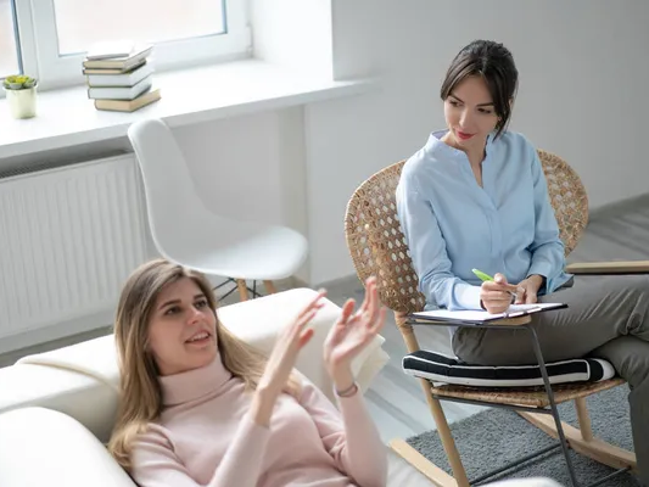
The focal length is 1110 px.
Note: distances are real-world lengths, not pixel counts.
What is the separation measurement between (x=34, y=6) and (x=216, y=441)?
6.73 feet

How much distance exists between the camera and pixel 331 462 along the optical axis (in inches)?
80.7

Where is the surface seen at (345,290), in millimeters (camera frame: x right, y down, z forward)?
(75, 169, 4000)

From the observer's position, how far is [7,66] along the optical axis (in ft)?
12.0

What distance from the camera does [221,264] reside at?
3180 mm

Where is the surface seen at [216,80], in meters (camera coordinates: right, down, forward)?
(-0.37, -0.56, 3.83)

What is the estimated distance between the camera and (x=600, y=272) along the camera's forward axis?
9.11 feet

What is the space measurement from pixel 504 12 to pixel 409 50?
43cm

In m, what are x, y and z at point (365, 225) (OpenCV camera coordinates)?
(0.10, -0.04, 2.72)

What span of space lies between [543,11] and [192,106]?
1.45 meters

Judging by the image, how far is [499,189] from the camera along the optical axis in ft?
8.93

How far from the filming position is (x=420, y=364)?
2.58 metres

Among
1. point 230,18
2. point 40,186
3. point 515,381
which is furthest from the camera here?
point 230,18

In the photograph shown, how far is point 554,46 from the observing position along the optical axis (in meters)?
4.22

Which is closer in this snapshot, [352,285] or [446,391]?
[446,391]

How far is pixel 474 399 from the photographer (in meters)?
2.53

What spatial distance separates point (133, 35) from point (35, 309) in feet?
3.37

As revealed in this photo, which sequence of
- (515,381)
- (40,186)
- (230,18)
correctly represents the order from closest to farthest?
(515,381) < (40,186) < (230,18)

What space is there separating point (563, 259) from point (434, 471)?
630 mm

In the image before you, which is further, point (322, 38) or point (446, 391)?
point (322, 38)

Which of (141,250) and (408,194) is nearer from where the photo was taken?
(408,194)

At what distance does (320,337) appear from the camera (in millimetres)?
2344

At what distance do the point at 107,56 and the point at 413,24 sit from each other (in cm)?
107
